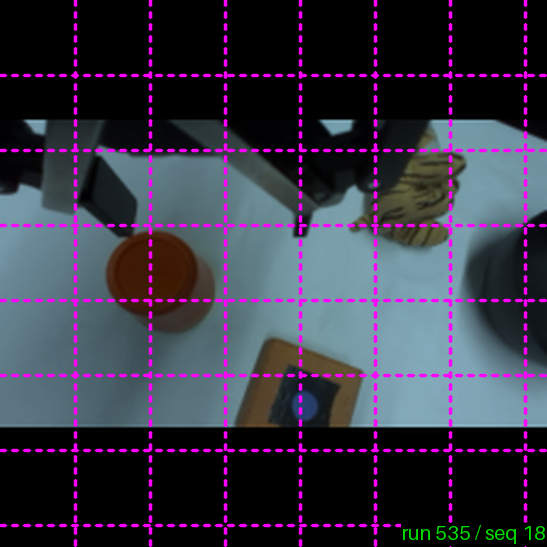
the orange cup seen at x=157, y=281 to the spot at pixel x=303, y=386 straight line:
0.146 m
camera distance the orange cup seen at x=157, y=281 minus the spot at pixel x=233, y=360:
-0.072 m
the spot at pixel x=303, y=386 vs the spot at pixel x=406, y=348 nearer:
the spot at pixel x=303, y=386
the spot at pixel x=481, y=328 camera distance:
0.326 m
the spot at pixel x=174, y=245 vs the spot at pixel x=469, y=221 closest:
the spot at pixel x=174, y=245
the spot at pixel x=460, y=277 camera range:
0.335 m
